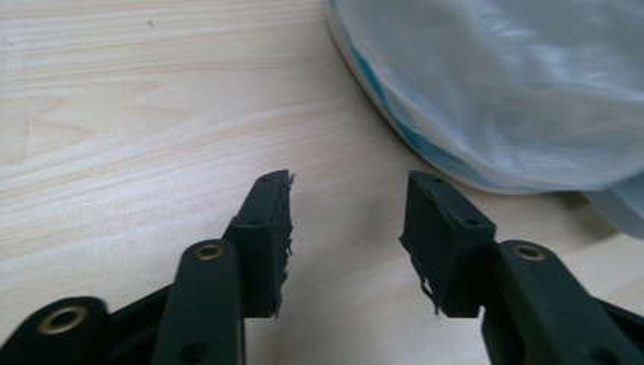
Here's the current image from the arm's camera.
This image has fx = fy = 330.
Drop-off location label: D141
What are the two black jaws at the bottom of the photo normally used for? They are normally used for gripping and holding objects.
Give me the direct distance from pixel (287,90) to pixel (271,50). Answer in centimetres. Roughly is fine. 3 cm.
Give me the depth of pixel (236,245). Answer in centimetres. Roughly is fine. 8 cm.
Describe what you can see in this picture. Two black gripper fingers with worn, ragged pads are held over a pale wood-grain surface, with something whitish, shiny and plastic-looking with a blue band at the upper right.
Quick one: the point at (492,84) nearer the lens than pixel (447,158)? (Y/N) Y.
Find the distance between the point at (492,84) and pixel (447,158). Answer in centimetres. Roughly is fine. 4 cm.
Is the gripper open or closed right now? The gripper is open.
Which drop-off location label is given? The drop-off location label is D141.
